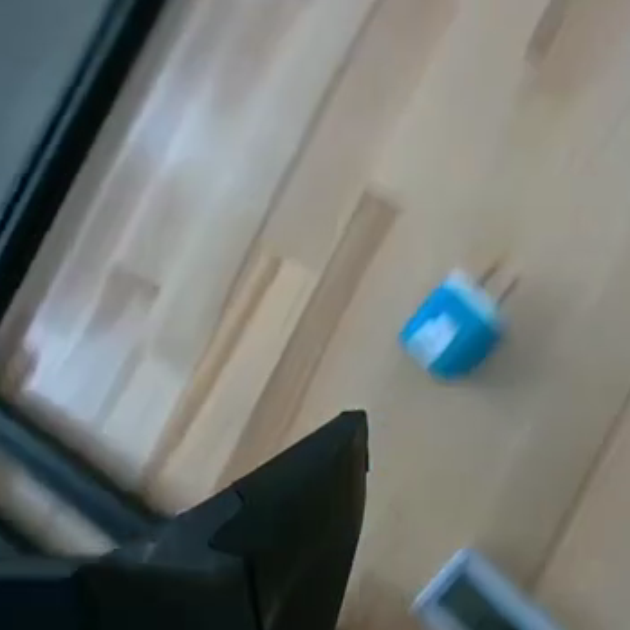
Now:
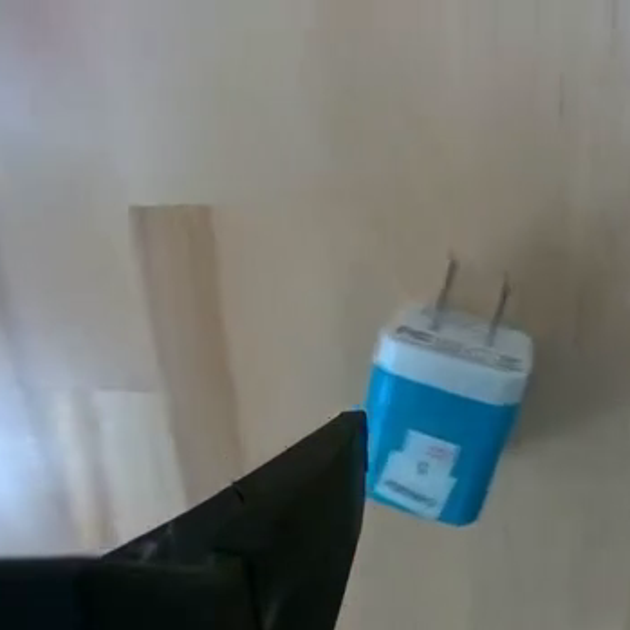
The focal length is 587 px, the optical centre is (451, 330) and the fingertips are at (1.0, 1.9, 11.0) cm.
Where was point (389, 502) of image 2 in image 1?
[407, 350]
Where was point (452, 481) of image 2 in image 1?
[446, 348]
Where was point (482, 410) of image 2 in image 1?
[477, 322]
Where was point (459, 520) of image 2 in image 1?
[437, 373]
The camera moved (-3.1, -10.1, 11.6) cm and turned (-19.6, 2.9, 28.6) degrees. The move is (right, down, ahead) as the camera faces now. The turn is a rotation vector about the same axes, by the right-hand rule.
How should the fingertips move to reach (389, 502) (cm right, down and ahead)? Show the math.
Match in image 1: (407, 350)
Lens distortion: small
Without the rotation = (407, 350) rotated by (19.6, -2.9, -28.6) degrees = (340, 179)
Shift in y = 179 − 502 = -323 px
Pixels from centre = 179 − 330 = -151 px
Depth = (focal length × move down − pixels from centre × move ahead) / shift = (587 × (-10.1) − (-151) × 11.6) / (-323) = (-5928.7 − (-1751.6)) / (-323) = -4177.1 / (-323) = 12.9 cm
Right of the camera = (x − centre x) × depth / focal length = (389 − 451) × 12.9 / 587 = -1.4 cm
Down from the camera = (y − centre y) × depth / focal length = (502 − 330) × 12.9 / 587 = 3.8 cm
From the fingertips = (right, down, depth) − fingertips = (-1.4, 3.8, 12.9) − (1.0, 1.9, 11.0) = (-2.4, 1.9, 1.9) cm
Between the fingers? no
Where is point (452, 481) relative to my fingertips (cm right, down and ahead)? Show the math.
Match in image 1: (446, 348)
Lens distortion: small
Without the rotation = (446, 348) rotated by (19.6, -2.9, -28.6) degrees = (375, 158)
Shift in y = 158 − 481 = -323 px
Pixels from centre = 158 − 330 = -172 px
Depth = (focal length × move down − pixels from centre × move ahead) / shift = (587 × (-10.1) − (-172) × 11.6) / (-323) = (-5928.7 − (-1995.2)) / (-323) = -3933.5 / (-323) = 12.2 cm
Right of the camera = (x − centre x) × depth / focal length = (452 − 451) × 12.2 / 587 = 0.0 cm
Down from the camera = (y − centre y) × depth / focal length = (481 − 330) × 12.2 / 587 = 3.1 cm
From the fingertips = (right, down, depth) − fingertips = (0.0, 3.1, 12.2) − (1.0, 1.9, 11.0) = (-1.0, 1.2, 1.2) cm
Between the fingers? maybe
